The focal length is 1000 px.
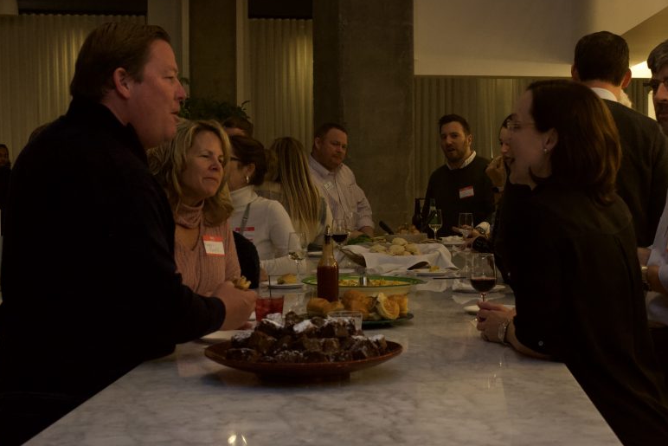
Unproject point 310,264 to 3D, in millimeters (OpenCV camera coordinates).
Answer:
(-97, 170, 4082)

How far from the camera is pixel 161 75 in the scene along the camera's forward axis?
6.90ft

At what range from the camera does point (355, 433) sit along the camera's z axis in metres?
1.48

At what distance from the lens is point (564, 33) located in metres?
7.42

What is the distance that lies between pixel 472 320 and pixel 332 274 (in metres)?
0.45

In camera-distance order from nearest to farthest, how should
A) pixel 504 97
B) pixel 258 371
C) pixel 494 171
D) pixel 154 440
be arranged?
pixel 154 440 → pixel 258 371 → pixel 494 171 → pixel 504 97

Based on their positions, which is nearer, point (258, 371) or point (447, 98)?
point (258, 371)

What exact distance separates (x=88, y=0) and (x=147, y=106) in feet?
42.0

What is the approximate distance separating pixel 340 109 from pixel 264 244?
2.99 meters

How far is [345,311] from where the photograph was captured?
7.28 ft

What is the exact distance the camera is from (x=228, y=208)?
2.98m

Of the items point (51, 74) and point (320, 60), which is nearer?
point (320, 60)

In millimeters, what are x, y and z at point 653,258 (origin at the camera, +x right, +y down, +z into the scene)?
(926, 103, 2864)

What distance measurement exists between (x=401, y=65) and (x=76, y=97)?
17.6ft

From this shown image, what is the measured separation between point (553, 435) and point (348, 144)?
230 inches

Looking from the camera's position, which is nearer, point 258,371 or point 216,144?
point 258,371

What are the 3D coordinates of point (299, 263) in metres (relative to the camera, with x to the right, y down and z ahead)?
(-0.12, 0.14, 3.50)

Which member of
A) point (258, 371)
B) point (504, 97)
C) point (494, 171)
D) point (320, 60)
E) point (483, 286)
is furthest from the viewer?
point (504, 97)

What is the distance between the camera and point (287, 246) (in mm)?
4176

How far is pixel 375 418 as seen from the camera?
61.4 inches

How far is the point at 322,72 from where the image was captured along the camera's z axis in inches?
297

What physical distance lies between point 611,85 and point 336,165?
3105 mm

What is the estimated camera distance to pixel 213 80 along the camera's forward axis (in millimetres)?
13098
